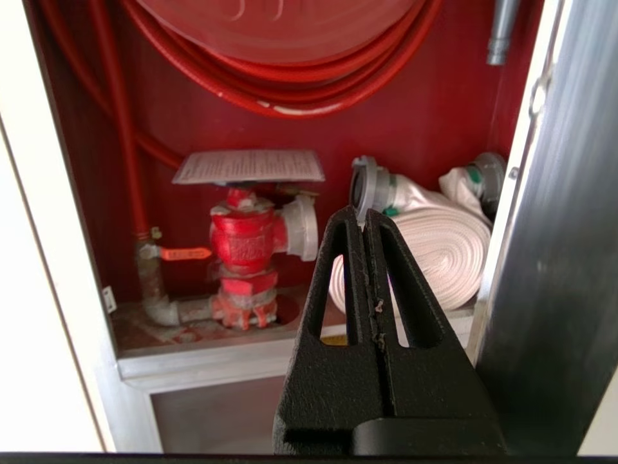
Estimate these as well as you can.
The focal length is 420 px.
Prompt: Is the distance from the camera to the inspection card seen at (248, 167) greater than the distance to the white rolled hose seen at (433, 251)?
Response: No

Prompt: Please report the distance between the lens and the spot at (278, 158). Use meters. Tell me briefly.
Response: The spot at (278, 158) appears at a camera distance of 0.628 m.

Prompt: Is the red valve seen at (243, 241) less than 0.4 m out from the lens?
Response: No

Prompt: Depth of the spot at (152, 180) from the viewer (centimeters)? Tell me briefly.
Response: Relative to the camera, the spot at (152, 180) sits at a depth of 66.4 cm.

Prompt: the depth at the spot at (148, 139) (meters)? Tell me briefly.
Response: Along the camera's viewing axis, the spot at (148, 139) is 0.643 m out.

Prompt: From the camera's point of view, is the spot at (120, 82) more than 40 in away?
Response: No

